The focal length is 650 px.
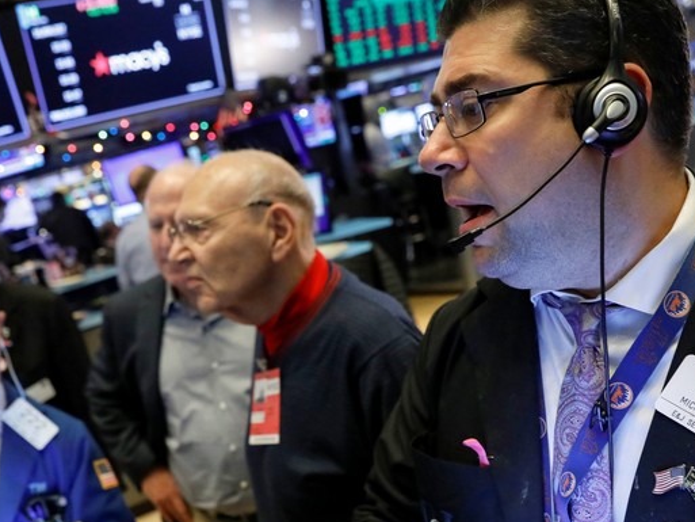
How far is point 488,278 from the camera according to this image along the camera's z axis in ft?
3.72

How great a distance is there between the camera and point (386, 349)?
58.7 inches

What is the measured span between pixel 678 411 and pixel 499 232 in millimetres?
312

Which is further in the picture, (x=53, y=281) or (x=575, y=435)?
(x=53, y=281)

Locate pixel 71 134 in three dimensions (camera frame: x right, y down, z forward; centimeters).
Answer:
(-155, -71, 350)

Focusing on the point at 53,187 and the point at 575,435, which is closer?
the point at 575,435

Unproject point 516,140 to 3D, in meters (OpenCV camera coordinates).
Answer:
(0.22, -0.16, 0.90)

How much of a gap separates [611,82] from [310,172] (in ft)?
14.7

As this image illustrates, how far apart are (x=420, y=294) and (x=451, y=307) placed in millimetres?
5919

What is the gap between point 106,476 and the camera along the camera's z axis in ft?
5.62

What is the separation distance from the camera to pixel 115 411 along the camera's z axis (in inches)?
87.0

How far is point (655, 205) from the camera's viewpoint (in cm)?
93

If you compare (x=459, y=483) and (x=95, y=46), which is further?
(x=95, y=46)

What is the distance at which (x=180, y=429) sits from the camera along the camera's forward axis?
1.99m

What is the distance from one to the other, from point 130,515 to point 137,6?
288cm

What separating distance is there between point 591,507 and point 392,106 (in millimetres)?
10808

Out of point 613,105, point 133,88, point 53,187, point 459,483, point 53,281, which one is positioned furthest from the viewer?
point 53,187

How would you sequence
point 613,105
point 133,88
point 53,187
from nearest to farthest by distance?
1. point 613,105
2. point 133,88
3. point 53,187

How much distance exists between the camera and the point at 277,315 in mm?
1629

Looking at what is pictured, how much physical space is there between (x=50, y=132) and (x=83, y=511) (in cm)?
244

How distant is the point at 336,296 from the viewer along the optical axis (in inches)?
63.5

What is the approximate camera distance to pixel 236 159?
1687 mm

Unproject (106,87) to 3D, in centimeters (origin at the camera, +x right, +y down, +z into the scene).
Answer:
(-136, -98, 355)
